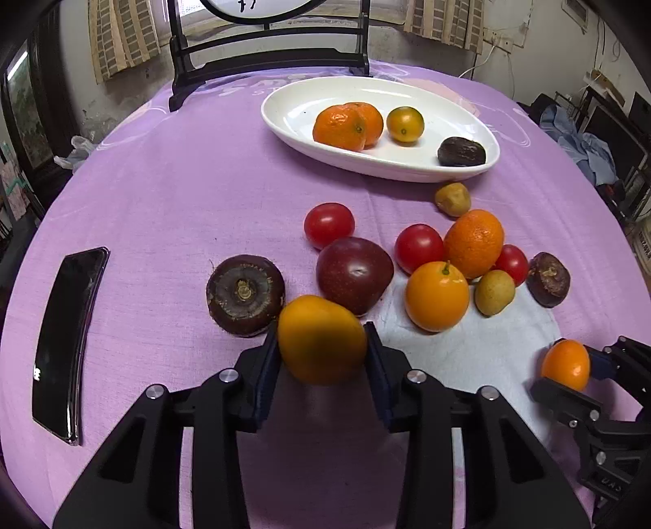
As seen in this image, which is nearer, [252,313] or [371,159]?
[252,313]

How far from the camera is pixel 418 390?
0.229ft

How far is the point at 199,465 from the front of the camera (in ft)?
0.132

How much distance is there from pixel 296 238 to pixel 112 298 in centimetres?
14.2

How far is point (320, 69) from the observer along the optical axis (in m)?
0.372

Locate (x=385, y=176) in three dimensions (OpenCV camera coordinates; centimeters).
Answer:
(4.6, -6.6, 16.9)

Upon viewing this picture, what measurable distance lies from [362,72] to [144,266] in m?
0.436

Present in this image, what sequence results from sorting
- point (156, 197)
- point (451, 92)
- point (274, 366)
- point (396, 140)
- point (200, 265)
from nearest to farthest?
point (274, 366) → point (200, 265) → point (156, 197) → point (396, 140) → point (451, 92)

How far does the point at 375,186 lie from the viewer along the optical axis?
0.188 m

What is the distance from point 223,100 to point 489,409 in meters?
0.437

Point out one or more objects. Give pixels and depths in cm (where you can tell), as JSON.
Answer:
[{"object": "dark brown round fruit", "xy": [245, 294], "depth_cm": 11.9}, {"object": "black phone", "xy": [66, 342]}, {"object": "yellow-orange fruit", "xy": [321, 340], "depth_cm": 9.4}, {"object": "dark red plum", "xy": [354, 274], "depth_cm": 11.2}]

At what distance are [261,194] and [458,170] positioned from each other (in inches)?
5.81

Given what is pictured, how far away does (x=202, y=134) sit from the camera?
9.45 inches

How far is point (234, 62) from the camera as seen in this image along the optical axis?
12.95 inches

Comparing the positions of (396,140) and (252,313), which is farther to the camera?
(396,140)

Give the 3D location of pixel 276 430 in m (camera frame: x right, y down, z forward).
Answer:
(-0.021, 0.077, 0.100)

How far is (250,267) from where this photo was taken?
0.407 ft

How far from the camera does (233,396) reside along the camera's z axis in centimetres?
7.2
